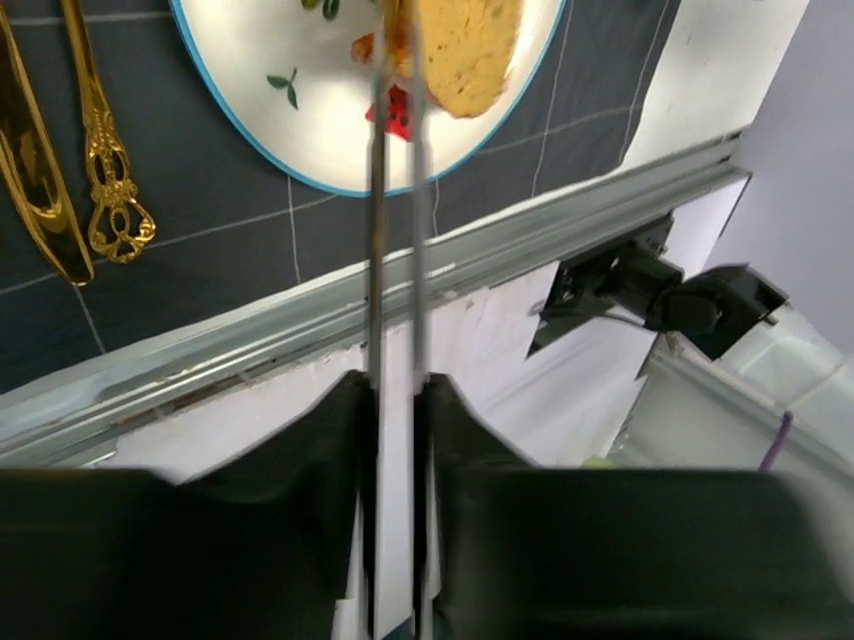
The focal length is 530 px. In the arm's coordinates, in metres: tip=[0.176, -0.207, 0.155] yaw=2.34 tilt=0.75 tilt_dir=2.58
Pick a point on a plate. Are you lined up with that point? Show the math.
Plate: at (314, 127)
Spot straight below the gripper: (194, 206)
Error right in the image ~ 0.060 m
Error up in the image ~ 0.023 m
Image right, in the arm's axes = (cos(yaw), sin(yaw)) = (cos(2.34), sin(2.34)) = (-0.696, 0.718)
Image up, in the arm's axes = (-sin(yaw), cos(yaw)) = (-0.718, -0.696)
Move = error right * image right + error up * image up = 0.060 * (-0.696, 0.718) + 0.023 * (-0.718, -0.696) = (-0.058, 0.027) m
Goal = tip + move = (0.176, -0.207) + (-0.058, 0.027) = (0.118, -0.180) m
Distance to move = sqrt((-0.058)**2 + 0.027**2) = 0.064 m
Lined up (within 0.02 m)? 0.064 >= 0.02, so no
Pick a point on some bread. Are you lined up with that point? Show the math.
Bread: at (470, 47)
Spot straight below the gripper: (194, 206)
Error right in the image ~ 0.119 m
Error up in the image ~ 0.053 m
Image right, in the arm's axes = (cos(yaw), sin(yaw)) = (cos(2.34), sin(2.34)) = (-0.696, 0.718)
Image up, in the arm's axes = (-sin(yaw), cos(yaw)) = (-0.718, -0.696)
Move = error right * image right + error up * image up = 0.119 * (-0.696, 0.718) + 0.053 * (-0.718, -0.696) = (-0.121, 0.049) m
Goal = tip + move = (0.176, -0.207) + (-0.121, 0.049) = (0.055, -0.158) m
Distance to move = sqrt((-0.121)**2 + 0.049**2) = 0.131 m
Lined up (within 0.02 m)? 0.131 >= 0.02, so no
